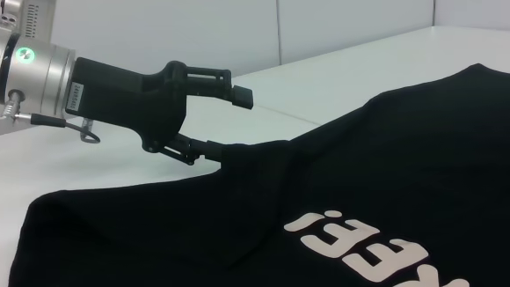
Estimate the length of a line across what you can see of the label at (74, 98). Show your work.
Real size: about 2.2 cm
Edges: (72, 109), (78, 84)
Size in the image = sqrt((78 - 72)^2 + (109 - 84)^2) = 26 px
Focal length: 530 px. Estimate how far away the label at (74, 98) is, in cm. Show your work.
Depth = focal length * real size / size in the image = 530 * 2.2 / 26 = 44.8 cm
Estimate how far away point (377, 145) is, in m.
0.549
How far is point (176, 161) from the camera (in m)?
0.572
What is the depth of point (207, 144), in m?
0.512
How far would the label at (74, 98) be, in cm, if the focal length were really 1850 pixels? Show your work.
Depth = focal length * real size / size in the image = 1850 * 2.2 / 26 = 156.5 cm
